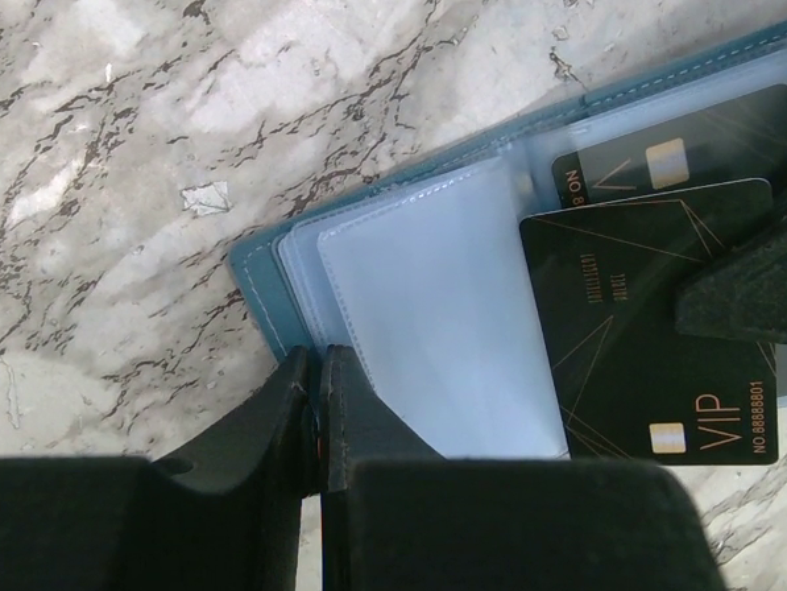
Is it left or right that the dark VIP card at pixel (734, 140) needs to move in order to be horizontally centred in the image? left
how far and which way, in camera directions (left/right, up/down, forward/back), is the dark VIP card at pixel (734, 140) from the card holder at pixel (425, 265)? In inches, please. 2.9 inches right, 1.2 inches up, 0.4 inches back
